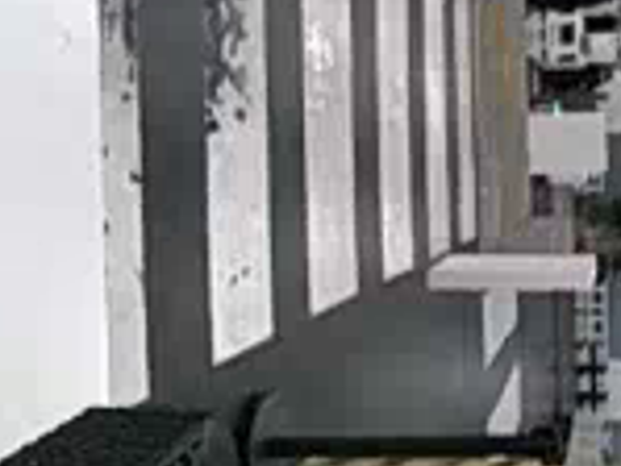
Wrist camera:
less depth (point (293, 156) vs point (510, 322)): point (293, 156)
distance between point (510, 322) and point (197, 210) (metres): 6.0
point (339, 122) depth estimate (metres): 3.5
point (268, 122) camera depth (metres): 2.9
